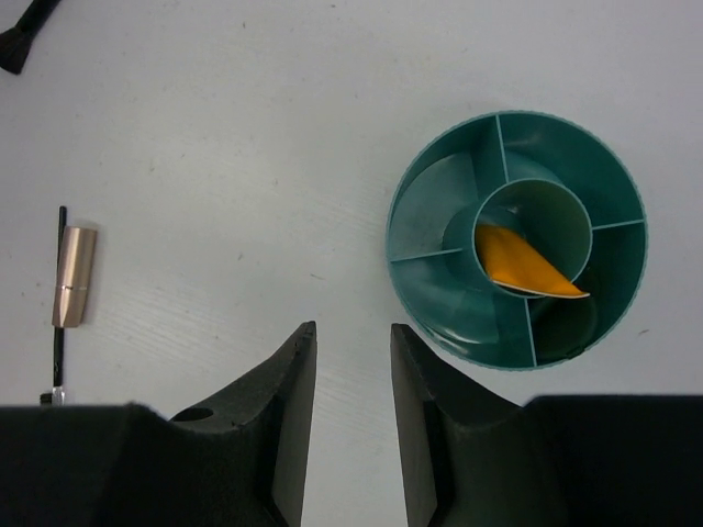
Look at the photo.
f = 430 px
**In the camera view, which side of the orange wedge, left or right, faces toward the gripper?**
left

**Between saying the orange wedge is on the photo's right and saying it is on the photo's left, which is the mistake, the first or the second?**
the second

